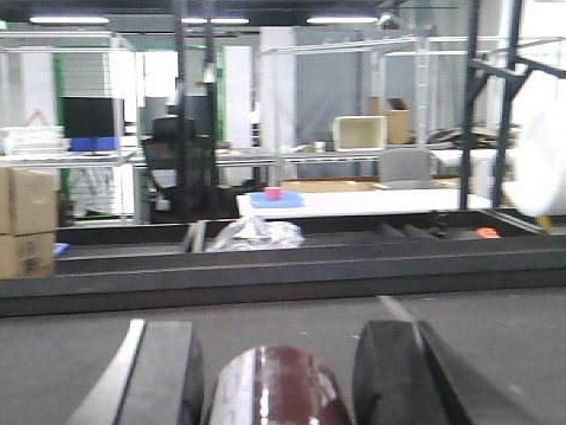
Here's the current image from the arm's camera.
What's the distance to the surface at (x=14, y=216) from the camera position?
A: 30 inches
B: 21 inches
C: 43 inches
D: 15 inches
Answer: C
Tell me how far into the scene the surface at (x=218, y=289) sits, measured from the camera.
A: 44 inches
B: 92 inches
Answer: A
By what amount is the surface at (x=481, y=262) deeper than the surface at (x=308, y=413)?
A: 22 inches
B: 42 inches
Answer: B
